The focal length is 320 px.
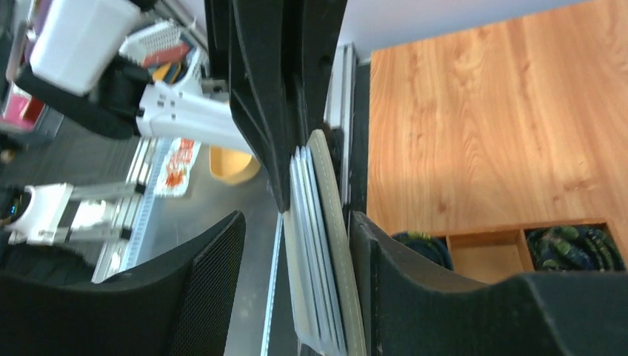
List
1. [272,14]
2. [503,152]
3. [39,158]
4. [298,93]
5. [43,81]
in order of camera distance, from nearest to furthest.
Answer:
1. [272,14]
2. [298,93]
3. [43,81]
4. [503,152]
5. [39,158]

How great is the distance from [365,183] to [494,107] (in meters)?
0.236

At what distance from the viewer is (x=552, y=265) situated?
1.074 feet

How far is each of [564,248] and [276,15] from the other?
0.371 meters

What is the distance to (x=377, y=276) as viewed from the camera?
94 mm

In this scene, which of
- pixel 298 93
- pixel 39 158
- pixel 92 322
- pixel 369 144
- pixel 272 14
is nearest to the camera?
pixel 92 322

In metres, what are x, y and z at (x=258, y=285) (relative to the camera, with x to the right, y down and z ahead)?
(-0.090, 0.184, 0.538)

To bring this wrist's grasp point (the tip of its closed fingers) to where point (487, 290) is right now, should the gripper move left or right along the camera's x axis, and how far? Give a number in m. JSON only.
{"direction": "right", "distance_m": 0.029}

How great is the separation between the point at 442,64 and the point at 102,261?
2.703 feet

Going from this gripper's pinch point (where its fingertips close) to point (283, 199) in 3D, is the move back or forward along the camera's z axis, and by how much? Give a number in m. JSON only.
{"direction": "forward", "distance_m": 0.022}

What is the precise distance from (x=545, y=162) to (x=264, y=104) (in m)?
0.451

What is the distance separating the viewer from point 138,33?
2.916 feet

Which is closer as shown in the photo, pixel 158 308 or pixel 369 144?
pixel 158 308

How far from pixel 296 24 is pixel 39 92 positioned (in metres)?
0.348

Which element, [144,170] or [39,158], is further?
[39,158]

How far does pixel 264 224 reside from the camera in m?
0.582

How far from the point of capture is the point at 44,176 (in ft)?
8.599

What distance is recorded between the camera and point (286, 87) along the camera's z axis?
6.27 inches

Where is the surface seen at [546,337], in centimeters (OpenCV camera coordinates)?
(2.4, 1.7, 3.2)

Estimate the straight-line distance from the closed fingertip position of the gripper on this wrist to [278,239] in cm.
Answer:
42.1

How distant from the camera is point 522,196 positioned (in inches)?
17.12

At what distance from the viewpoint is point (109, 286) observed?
60 mm

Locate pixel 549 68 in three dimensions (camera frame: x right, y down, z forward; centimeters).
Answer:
(37.1, -16.7, 49.2)

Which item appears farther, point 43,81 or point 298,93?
point 43,81

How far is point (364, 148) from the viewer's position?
57.6cm

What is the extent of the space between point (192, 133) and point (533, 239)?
44.0cm

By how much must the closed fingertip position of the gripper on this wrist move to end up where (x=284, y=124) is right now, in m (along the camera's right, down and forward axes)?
(-0.007, -0.046, 0.013)
